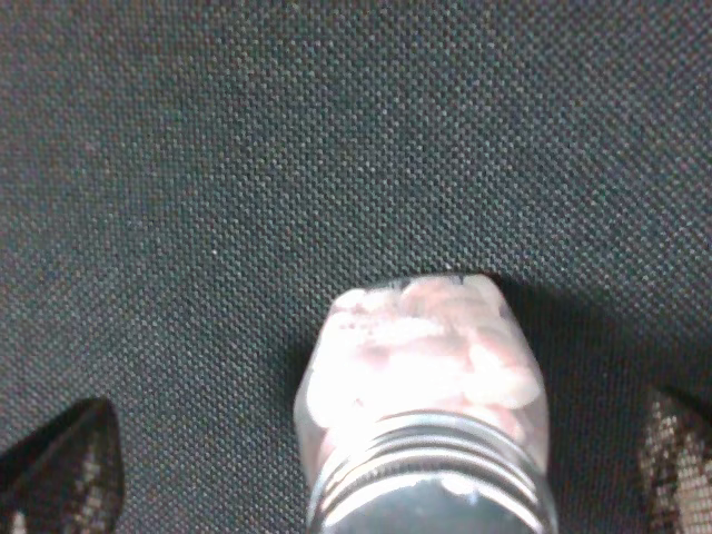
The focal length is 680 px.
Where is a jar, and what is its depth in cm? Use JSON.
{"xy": [421, 416], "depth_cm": 9.1}
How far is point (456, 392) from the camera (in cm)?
10.1
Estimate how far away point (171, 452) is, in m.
0.177
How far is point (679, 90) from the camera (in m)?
0.147
